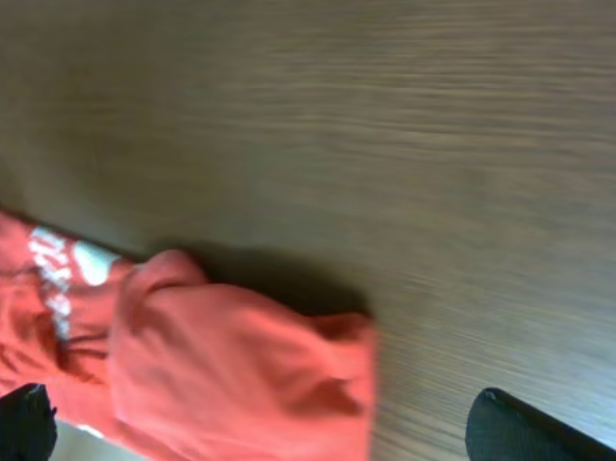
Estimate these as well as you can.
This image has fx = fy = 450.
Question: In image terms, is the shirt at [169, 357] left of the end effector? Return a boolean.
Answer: true

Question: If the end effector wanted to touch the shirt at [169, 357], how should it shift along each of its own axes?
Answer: left 2.6 inches, down 5.1 inches, forward 7.0 inches

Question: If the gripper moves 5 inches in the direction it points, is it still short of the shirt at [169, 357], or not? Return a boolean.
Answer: true

